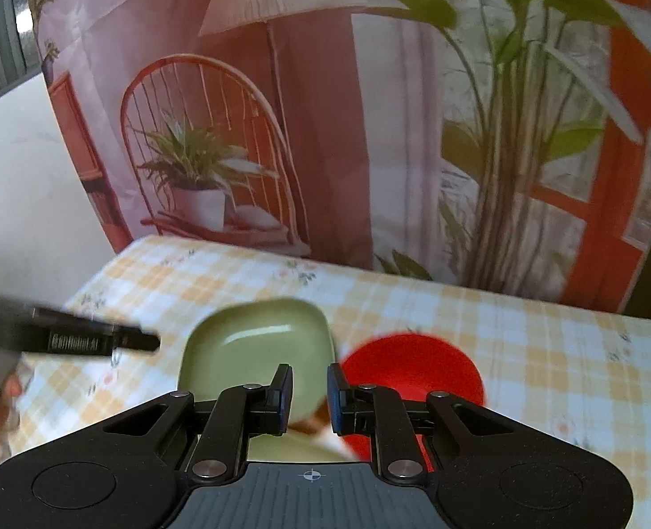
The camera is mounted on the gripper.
Query: Find which of point (72, 428) and point (497, 516) lies farther from the camera.
Result: My answer is point (72, 428).
Query: Say the depth of point (476, 171).
Result: Roughly 0.350 m from the viewpoint.
Query: What's the distance to the green plate at pixel (257, 338) from the camera position?
Result: 0.344 m.
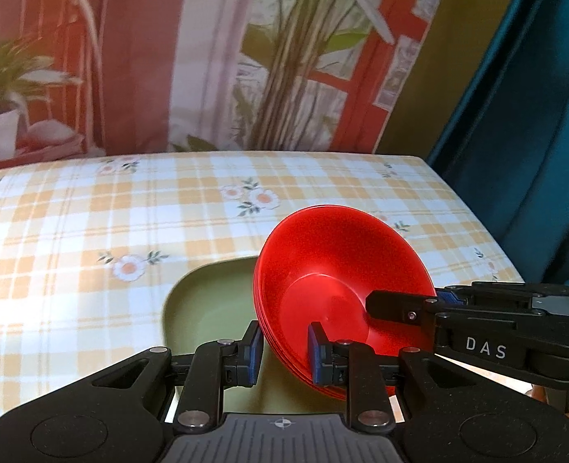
Query: Find which of point (163, 176) and the table at pixel (85, 224) lies farther from the camera.
Result: My answer is point (163, 176).
Query: Say the depth of point (380, 131).
Result: Roughly 0.561 m from the viewpoint.
Query: What's the distance to point (28, 173) from the camera position?
Result: 0.305 m.
